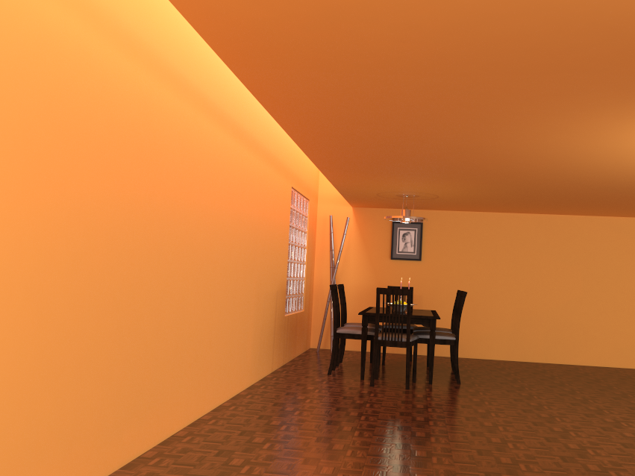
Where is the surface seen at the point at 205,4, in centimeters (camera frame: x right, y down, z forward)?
(-35, -74, 212)

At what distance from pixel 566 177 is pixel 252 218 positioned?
241 centimetres

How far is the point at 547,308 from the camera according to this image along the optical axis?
7547 mm

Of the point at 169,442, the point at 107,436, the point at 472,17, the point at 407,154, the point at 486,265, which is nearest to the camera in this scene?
the point at 472,17

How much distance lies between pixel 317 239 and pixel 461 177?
2.97 meters

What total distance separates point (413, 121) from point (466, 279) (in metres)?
4.49

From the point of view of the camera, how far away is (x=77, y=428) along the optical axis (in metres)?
2.49

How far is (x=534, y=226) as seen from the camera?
7.62 m

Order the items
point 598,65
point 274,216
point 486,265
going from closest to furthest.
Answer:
point 598,65, point 274,216, point 486,265

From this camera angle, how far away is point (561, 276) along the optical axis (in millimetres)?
7544

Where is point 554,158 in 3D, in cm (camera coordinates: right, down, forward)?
(155, -52, 431)

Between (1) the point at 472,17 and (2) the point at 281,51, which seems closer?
(1) the point at 472,17

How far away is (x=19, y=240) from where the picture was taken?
2090mm

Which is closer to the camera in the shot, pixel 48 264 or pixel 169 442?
pixel 48 264

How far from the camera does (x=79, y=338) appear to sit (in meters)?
2.48

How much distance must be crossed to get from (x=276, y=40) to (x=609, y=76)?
51.8 inches

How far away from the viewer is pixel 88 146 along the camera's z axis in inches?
98.1

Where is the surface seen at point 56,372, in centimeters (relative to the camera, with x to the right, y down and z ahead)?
(-91, 47, 233)

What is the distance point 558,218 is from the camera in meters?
7.59

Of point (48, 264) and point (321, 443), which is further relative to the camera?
point (321, 443)

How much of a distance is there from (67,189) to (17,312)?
0.49m

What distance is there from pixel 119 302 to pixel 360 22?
1.51 metres

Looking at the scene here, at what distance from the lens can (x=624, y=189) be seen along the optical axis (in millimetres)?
5429
